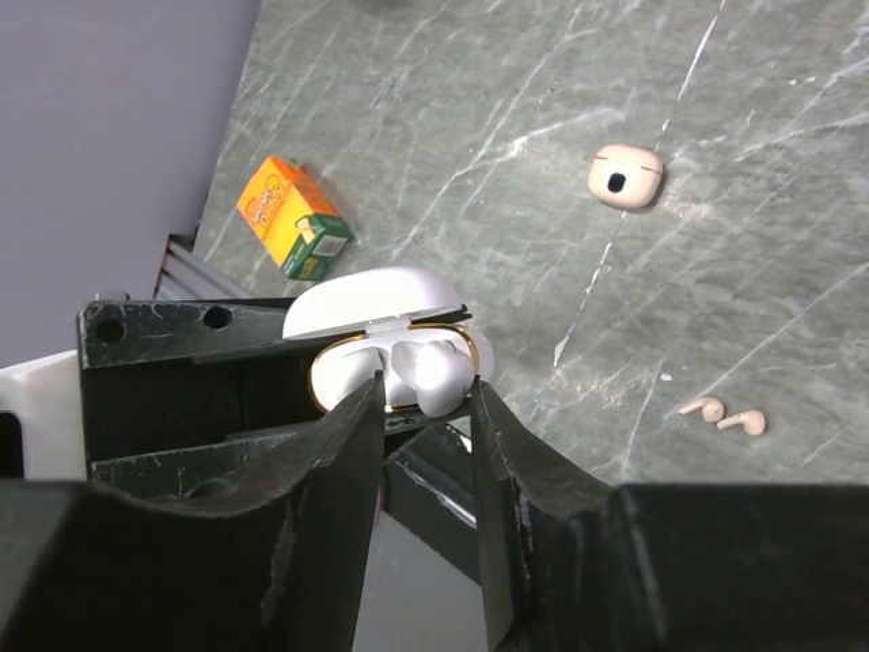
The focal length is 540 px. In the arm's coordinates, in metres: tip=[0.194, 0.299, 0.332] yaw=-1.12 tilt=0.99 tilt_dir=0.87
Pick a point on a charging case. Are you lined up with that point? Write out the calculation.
Charging case: at (384, 306)
Where the gripper would land, going straight down: (425, 389)
Error right in the image ≈ -0.007 m
Error up in the image ≈ 0.023 m
Image right, in the arm's axes = (cos(yaw), sin(yaw)) = (cos(-1.12), sin(-1.12)) = (0.436, -0.900)
Image up, in the arm's axes = (-sin(yaw), cos(yaw)) = (0.900, 0.436)
Move = error right · image right + error up · image up = -0.007 · (0.436, -0.900) + 0.023 · (0.900, 0.436) = (0.018, 0.016) m
Target = tip + move = (0.194, 0.299) + (0.018, 0.016) = (0.212, 0.315) m
Length of the move = √(0.018² + 0.016²) = 0.024 m
Lined up (within 0.02 m)? 0.024 ≥ 0.02, so no
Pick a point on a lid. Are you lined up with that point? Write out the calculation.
Lid: at (355, 302)
Where the gripper would land, going straight down: (425, 389)
Error right in the image ≈ -0.014 m
Error up in the image ≈ 0.024 m
Image right, in the arm's axes = (cos(yaw), sin(yaw)) = (cos(-1.12), sin(-1.12)) = (0.436, -0.900)
Image up, in the arm's axes = (-sin(yaw), cos(yaw)) = (0.900, 0.436)
Move = error right · image right + error up · image up = -0.014 · (0.436, -0.900) + 0.024 · (0.900, 0.436) = (0.015, 0.023) m
Target = tip + move = (0.194, 0.299) + (0.015, 0.023) = (0.209, 0.322) m
Length of the move = √(0.015² + 0.023²) = 0.027 m
Lined up (within 0.02 m)? 0.027 ≥ 0.02, so no
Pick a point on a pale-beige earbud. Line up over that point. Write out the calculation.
Pale-beige earbud: at (710, 406)
Where the gripper would land, going straight down: (425, 389)
Error right in the image ≈ 0.040 m
Error up in the image ≈ -0.045 m
Image right, in the arm's axes = (cos(yaw), sin(yaw)) = (cos(-1.12), sin(-1.12)) = (0.436, -0.900)
Image up, in the arm's axes = (-sin(yaw), cos(yaw)) = (0.900, 0.436)
Move = error right · image right + error up · image up = 0.040 · (0.436, -0.900) + (-0.045) · (0.900, 0.436) = (-0.023, -0.056) m
Target = tip + move = (0.194, 0.299) + (-0.023, -0.056) = (0.171, 0.243) m
Length of the move = √((-0.023)² + (-0.056)²) = 0.061 m
Lined up before moving (within 0.02 m)? 0.061 ≥ 0.02, so no
